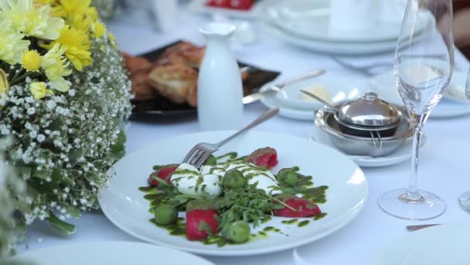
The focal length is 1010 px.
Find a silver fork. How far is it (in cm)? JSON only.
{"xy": [211, 148], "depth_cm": 118.6}
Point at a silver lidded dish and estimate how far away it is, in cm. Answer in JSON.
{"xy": [366, 125], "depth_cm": 119.8}
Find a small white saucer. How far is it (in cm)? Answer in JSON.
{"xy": [306, 106], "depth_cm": 133.9}
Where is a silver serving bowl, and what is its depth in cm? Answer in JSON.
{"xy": [362, 142], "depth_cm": 118.6}
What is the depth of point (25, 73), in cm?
107.1
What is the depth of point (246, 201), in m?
1.033
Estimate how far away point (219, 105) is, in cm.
127.9
